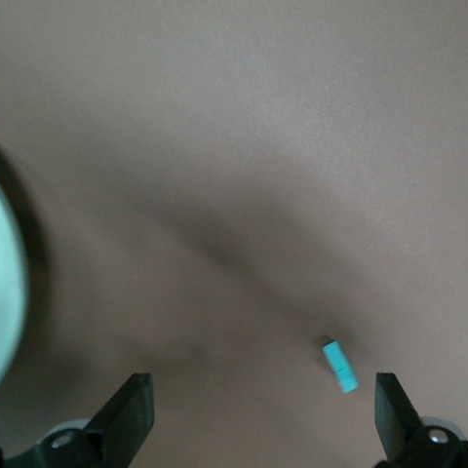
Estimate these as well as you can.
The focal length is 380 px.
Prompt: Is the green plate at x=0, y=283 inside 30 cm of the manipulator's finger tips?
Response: Yes

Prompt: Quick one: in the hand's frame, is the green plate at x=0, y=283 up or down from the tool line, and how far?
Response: 3.8 cm up

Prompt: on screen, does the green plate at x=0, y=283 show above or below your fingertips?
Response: Above

